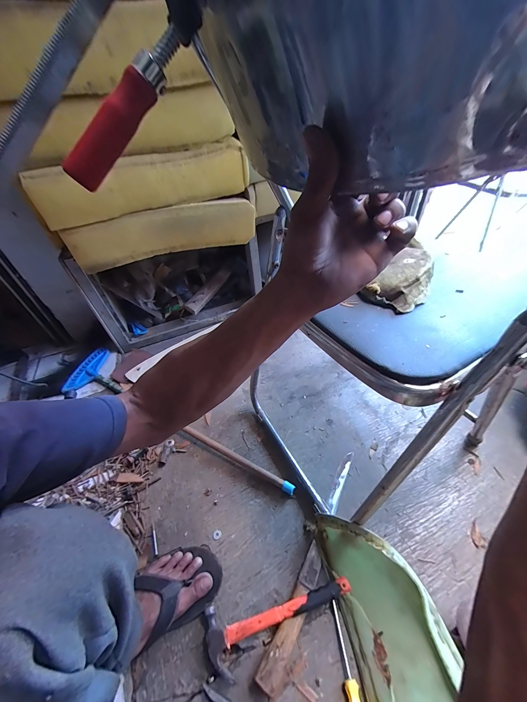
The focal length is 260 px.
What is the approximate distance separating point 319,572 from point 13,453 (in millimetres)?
549

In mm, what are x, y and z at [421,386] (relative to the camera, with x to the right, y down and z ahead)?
(184, 42, 302)

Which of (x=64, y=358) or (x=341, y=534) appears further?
(x=64, y=358)

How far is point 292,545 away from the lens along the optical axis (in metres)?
0.542

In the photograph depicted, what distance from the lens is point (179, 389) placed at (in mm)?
295

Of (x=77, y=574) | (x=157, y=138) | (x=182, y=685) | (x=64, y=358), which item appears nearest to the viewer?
(x=77, y=574)

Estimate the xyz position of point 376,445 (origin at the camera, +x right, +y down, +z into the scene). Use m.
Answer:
(0.294, 0.246, 0.677)

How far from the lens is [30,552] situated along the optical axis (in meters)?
0.192

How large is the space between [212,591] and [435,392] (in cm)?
54.5

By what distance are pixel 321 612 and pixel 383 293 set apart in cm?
57.1

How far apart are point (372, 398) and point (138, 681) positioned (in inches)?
29.99

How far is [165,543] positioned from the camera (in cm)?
56.6

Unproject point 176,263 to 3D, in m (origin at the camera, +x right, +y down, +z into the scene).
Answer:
(-0.346, -0.346, 1.028)

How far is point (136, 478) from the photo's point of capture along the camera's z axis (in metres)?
0.658

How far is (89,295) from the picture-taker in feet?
2.681

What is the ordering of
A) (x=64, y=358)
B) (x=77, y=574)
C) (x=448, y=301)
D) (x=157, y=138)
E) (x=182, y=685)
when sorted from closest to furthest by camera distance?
(x=77, y=574), (x=448, y=301), (x=182, y=685), (x=157, y=138), (x=64, y=358)

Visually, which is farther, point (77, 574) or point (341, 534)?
point (341, 534)

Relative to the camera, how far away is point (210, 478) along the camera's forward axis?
657 mm

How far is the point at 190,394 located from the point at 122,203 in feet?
2.040

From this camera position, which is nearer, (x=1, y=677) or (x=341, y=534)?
(x=1, y=677)

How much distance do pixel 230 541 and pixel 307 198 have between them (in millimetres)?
644

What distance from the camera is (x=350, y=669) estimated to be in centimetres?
42.0

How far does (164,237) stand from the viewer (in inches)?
29.91
